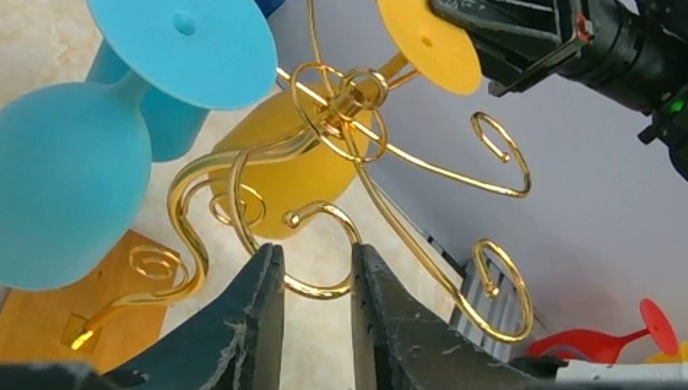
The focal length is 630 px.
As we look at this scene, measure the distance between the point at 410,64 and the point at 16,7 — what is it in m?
0.484

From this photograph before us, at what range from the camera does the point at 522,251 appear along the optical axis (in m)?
0.921

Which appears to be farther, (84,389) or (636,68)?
(636,68)

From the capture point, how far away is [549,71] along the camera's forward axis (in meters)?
0.385

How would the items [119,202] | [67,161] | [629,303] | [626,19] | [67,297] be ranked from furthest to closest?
1. [629,303]
2. [67,297]
3. [626,19]
4. [119,202]
5. [67,161]

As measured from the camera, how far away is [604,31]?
393mm

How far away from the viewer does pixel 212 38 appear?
0.222 meters

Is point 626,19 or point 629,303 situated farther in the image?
point 629,303

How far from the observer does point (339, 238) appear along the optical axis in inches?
29.60

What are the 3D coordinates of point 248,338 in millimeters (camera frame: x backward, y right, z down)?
(-97, -15, 22)

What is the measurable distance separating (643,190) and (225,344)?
0.824m

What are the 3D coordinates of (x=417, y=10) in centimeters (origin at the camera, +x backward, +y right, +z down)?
(-33.7, 3.9, -9.9)

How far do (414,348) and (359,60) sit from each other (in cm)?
80.4

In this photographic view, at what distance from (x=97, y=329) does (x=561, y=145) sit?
23.84 inches

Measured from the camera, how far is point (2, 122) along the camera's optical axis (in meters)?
0.264

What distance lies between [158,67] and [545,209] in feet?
2.482

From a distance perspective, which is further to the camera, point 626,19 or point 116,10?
point 626,19

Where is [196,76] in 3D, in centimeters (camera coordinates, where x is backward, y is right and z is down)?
(-20.5, -4.9, -3.9)

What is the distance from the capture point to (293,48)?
893mm

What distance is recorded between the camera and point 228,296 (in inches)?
4.24

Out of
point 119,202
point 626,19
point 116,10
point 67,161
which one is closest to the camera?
point 116,10

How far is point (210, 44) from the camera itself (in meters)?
0.219

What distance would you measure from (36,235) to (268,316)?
196mm
